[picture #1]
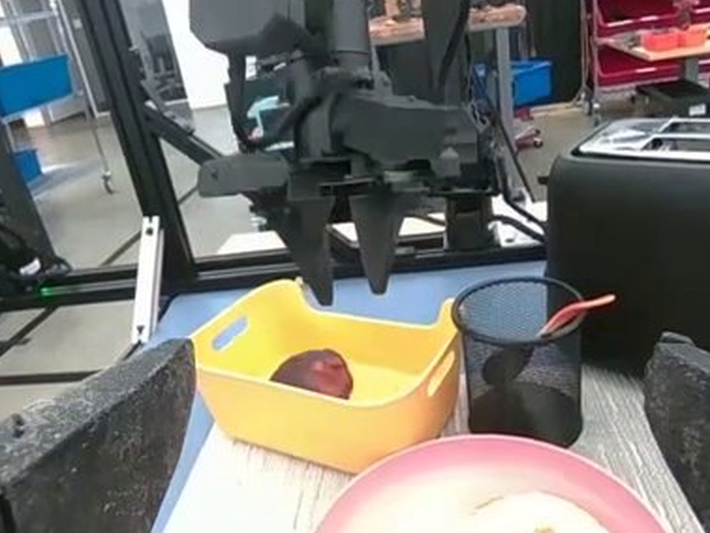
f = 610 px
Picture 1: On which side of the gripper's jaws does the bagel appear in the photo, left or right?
right
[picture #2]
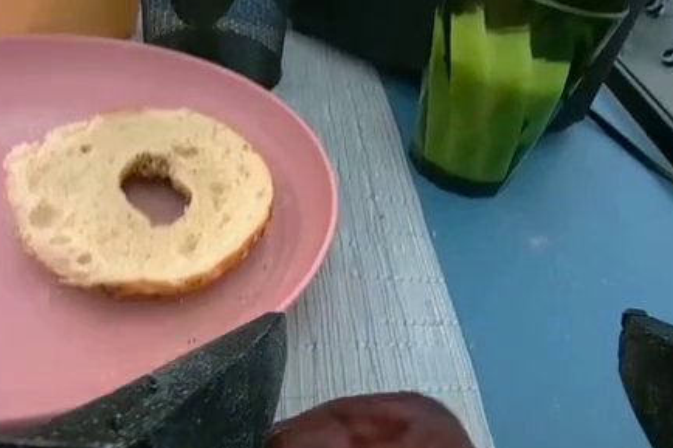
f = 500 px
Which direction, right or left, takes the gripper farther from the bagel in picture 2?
right
